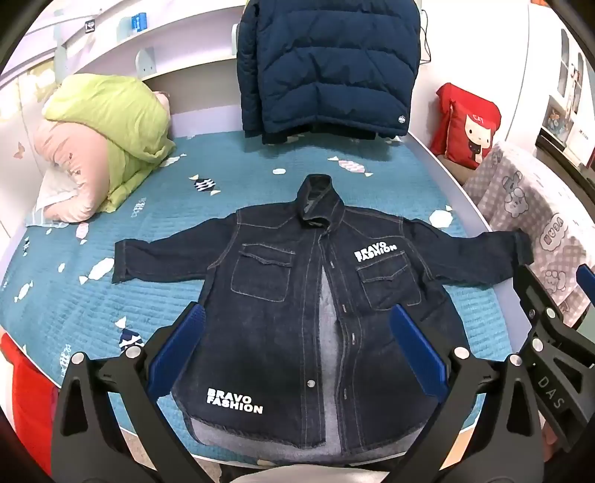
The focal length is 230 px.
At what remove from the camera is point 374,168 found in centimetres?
72.8

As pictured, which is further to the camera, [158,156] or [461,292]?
[158,156]

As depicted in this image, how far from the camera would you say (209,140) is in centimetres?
92.5

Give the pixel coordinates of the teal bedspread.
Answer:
[93, 308]

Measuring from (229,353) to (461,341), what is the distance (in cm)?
42.6

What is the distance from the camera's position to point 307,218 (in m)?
0.533

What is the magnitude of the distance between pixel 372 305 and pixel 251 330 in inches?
8.88

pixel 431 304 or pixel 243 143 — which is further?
pixel 243 143

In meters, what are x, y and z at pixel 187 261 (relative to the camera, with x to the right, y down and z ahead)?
(-0.251, 0.043, 0.472)

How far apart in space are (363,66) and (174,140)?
0.959 metres

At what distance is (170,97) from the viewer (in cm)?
79.2

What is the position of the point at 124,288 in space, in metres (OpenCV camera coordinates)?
(-0.417, 0.108, 0.417)

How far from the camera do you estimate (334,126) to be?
2.494 feet

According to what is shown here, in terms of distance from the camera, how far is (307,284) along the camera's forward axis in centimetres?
44.5

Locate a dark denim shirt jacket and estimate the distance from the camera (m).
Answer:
(283, 297), 0.426 m

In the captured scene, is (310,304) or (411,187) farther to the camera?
(411,187)

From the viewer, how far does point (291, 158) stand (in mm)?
775

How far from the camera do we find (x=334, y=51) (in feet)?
1.449

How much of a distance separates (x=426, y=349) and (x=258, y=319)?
1.153 ft
